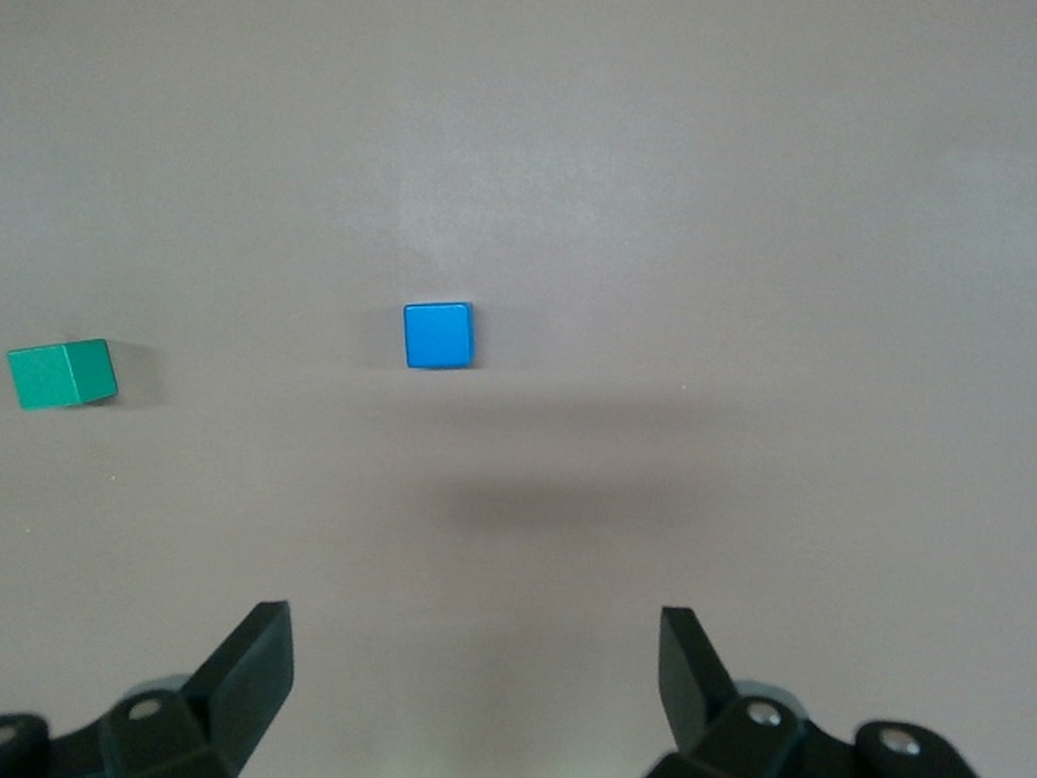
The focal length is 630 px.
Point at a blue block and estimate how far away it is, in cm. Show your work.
Location: (439, 337)
Edges: (404, 335), (475, 335)
Span in pixels = 475 - 404 = 71 px
Real span ≈ 5.7 cm
Distance from the camera = focal length × real span / span in pixels = 630 × 5.7 / 71 = 50.6 cm
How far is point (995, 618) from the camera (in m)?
0.579
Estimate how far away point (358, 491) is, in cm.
56.6
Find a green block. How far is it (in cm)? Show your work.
Location: (64, 375)
Edges: (58, 343), (66, 406)
Span in pixels = √((66 - 58)² + (406 - 343)²) = 64 px
Real span ≈ 5.1 cm
Distance from the camera = focal length × real span / span in pixels = 630 × 5.1 / 64 = 50.2 cm
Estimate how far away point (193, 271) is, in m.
0.535
